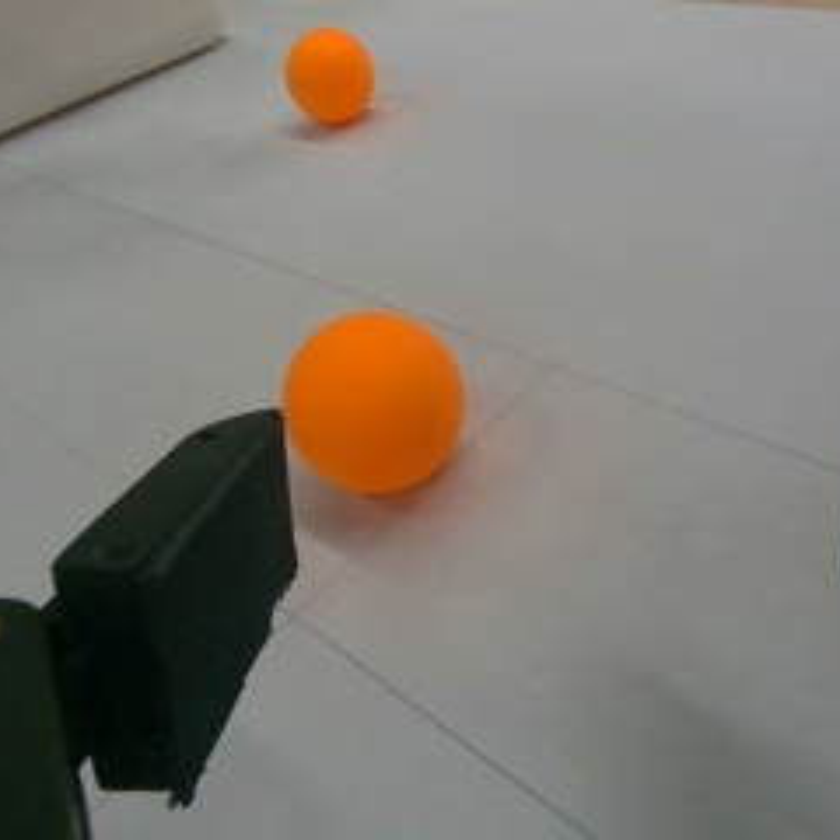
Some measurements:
> For my lab report, what is the width of the orange ball at (372, 383)? Measure in cm.
roughly 3.7 cm
> What distance is the orange ball at (372, 383) from the camera at? Measure in cm.
roughly 15.4 cm
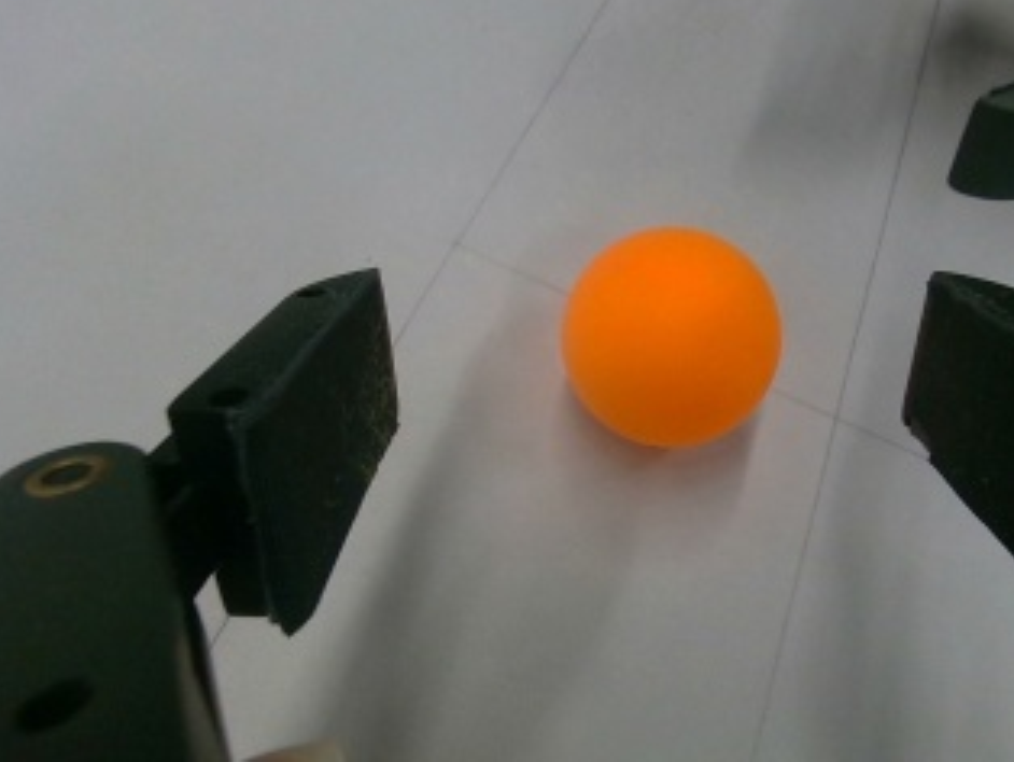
> What distance is the orange ball at (670, 340) from the camera at? Measure in cm.
roughly 11.3 cm
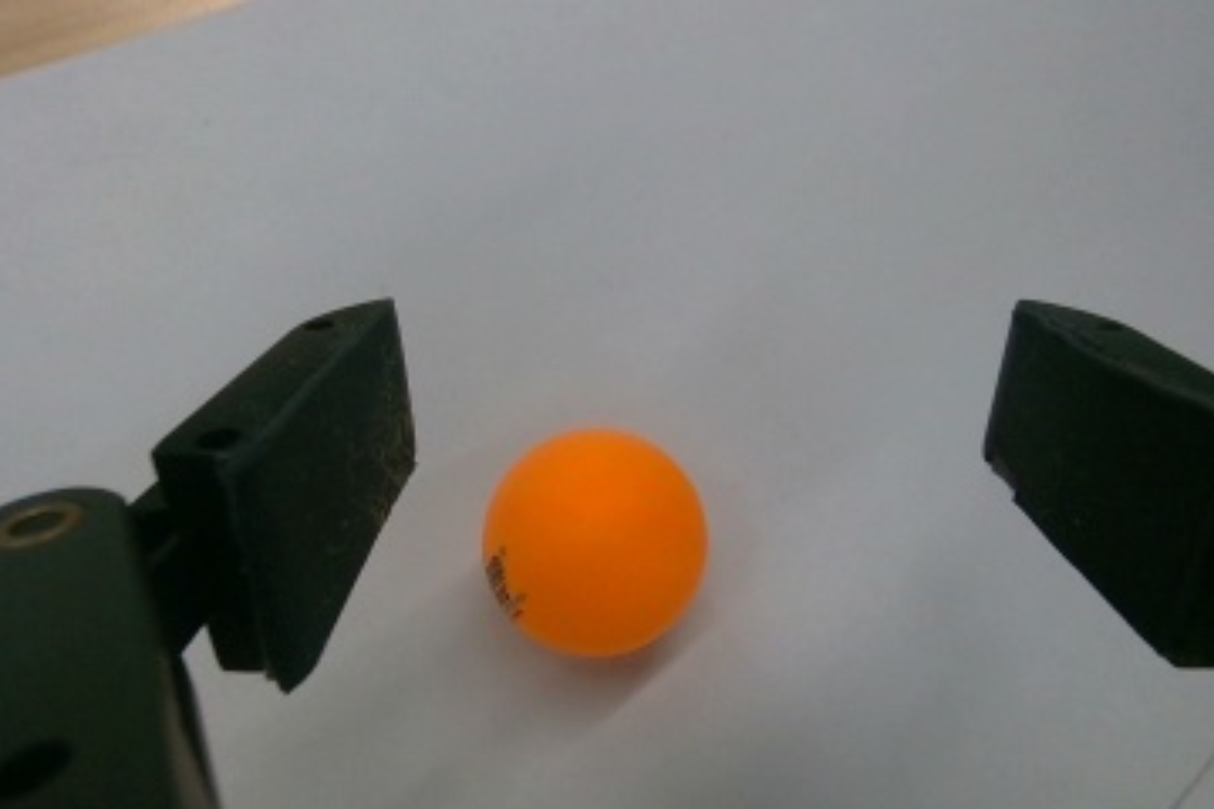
> What distance is the orange ball at (598, 537) from the camera at? Measure in cm.
roughly 11.7 cm
